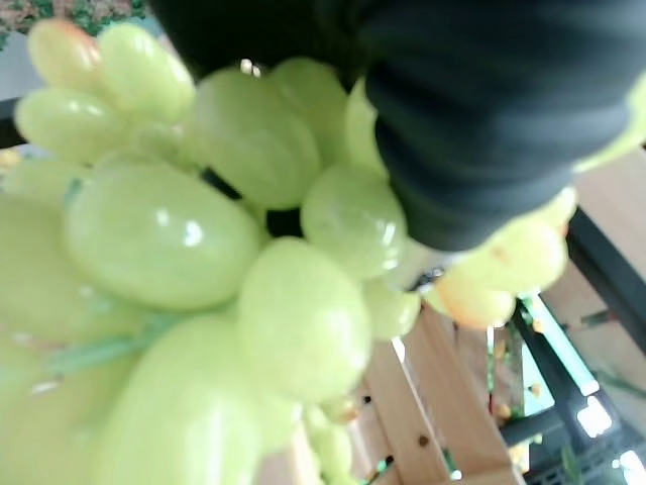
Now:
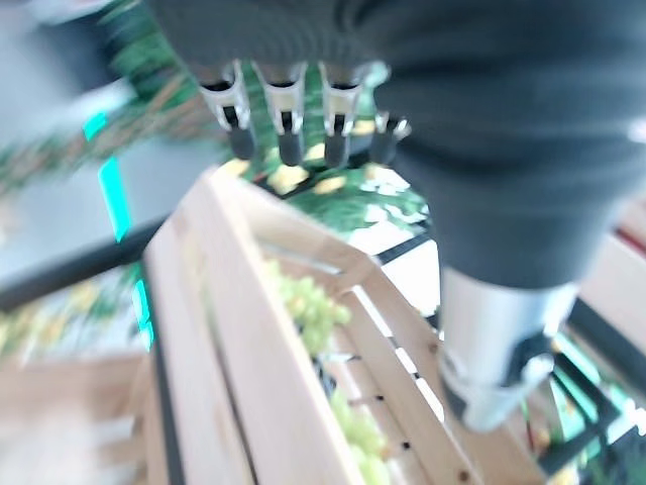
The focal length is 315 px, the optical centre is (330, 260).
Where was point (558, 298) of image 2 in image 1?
moved
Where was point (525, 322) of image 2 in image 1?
moved
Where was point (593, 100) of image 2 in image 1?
moved
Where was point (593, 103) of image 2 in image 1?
moved
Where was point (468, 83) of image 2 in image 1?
on the gripper
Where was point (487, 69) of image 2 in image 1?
on the gripper
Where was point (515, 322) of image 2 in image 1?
moved
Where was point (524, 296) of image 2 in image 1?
moved
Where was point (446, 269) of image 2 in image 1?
moved
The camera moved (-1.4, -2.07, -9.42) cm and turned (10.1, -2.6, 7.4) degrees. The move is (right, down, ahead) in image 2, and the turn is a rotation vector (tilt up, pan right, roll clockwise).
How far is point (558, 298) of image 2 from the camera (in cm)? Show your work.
Same point in image 1: it moved, so can't triangulate
Depth ≈ 11.1 cm
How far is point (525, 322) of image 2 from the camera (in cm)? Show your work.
Same point in image 1: it moved, so can't triangulate
Depth ≈ 12.3 cm
